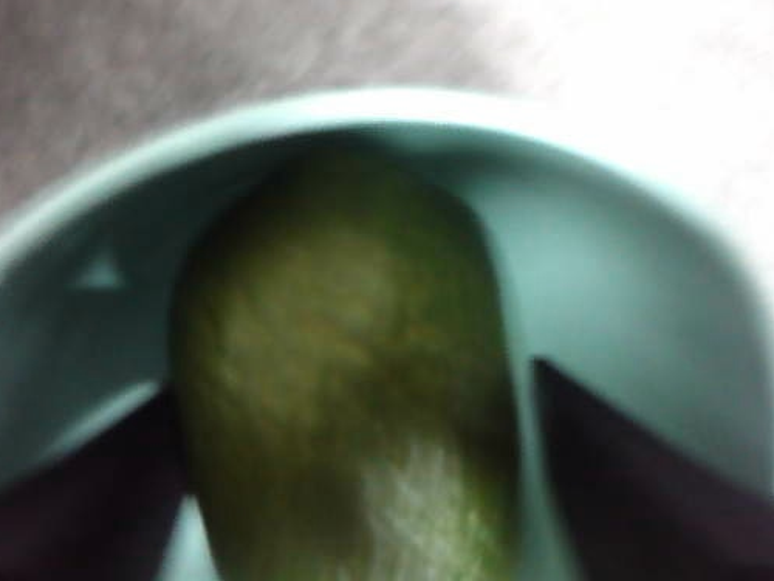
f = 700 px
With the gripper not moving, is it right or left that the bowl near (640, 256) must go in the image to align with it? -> left
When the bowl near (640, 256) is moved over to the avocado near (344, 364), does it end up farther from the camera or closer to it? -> closer
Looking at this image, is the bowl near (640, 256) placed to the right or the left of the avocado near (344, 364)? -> right
